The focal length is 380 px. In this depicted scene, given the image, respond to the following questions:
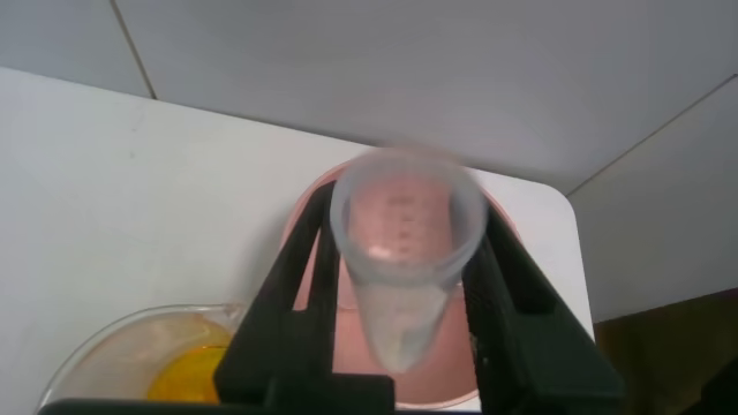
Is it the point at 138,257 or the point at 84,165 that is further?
the point at 84,165

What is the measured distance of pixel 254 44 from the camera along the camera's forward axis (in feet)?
0.835

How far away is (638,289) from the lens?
58.9 centimetres

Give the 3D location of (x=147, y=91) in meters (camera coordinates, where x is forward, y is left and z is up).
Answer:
(0.308, 0.182, 0.100)

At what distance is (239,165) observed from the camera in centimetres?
30.2

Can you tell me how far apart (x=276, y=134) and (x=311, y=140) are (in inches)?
1.21

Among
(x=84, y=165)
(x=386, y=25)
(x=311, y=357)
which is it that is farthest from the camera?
(x=84, y=165)

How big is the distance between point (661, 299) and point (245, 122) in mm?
700

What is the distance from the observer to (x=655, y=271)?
51.8 cm

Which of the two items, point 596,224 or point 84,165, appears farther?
point 596,224

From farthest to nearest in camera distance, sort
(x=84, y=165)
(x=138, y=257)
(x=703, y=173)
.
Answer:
1. (x=703, y=173)
2. (x=84, y=165)
3. (x=138, y=257)

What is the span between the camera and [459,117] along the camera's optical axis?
0.294 meters

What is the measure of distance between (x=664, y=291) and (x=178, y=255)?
68.8cm

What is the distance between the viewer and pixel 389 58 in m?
0.252

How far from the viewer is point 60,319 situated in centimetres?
23.1

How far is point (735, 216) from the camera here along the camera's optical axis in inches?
14.71

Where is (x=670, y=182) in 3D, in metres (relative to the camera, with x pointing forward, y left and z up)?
(0.337, -0.277, 0.026)

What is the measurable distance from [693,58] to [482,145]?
14.3cm

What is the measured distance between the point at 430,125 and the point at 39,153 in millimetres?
299

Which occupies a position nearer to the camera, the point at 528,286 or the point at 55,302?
the point at 528,286

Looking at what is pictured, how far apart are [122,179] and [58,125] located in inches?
2.85

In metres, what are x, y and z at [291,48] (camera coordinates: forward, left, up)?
(0.255, 0.051, 0.111)

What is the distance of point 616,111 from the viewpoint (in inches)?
10.65
